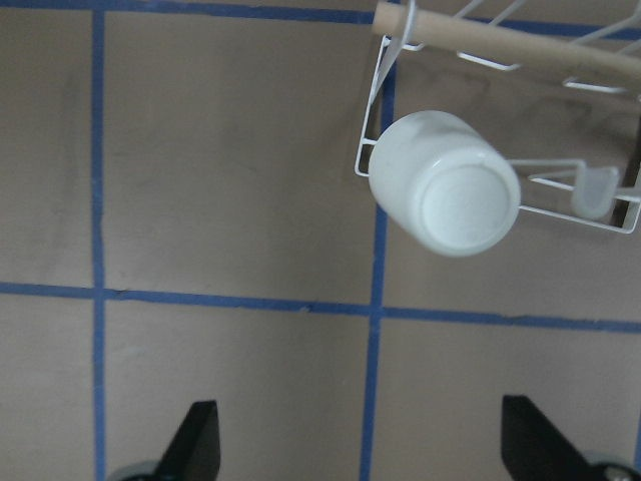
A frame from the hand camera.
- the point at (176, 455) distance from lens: 11.4 cm.
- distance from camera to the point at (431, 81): 37.0 cm.
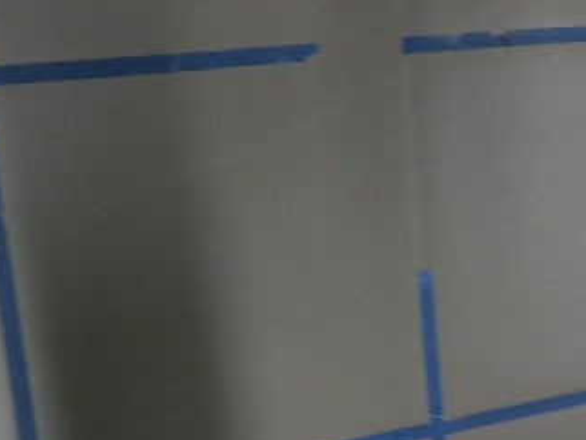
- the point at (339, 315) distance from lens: 50.7 cm.
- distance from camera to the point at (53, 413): 47.1 cm.
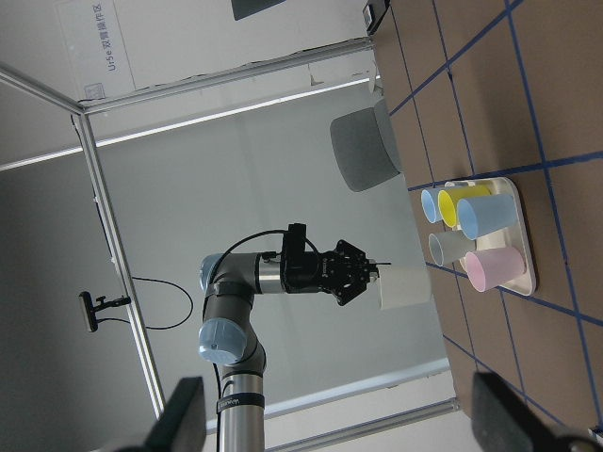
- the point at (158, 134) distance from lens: 236.7 cm.
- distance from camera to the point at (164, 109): 236.9 cm.
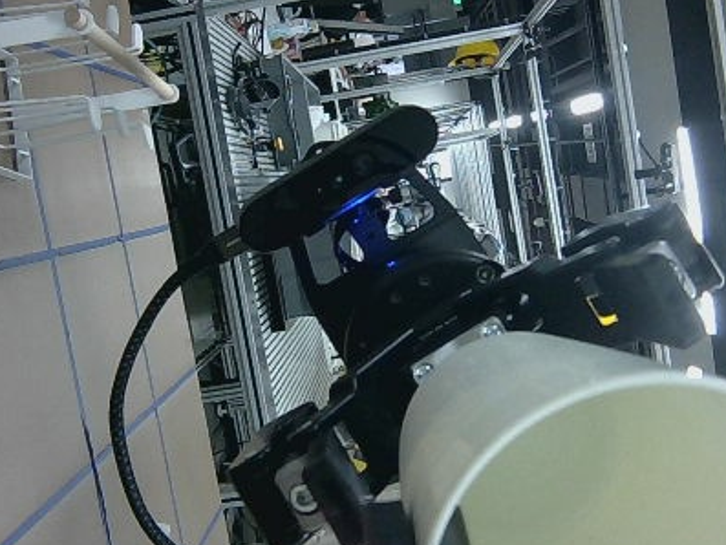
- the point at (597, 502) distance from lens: 21.2 cm.
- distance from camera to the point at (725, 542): 19.1 cm.
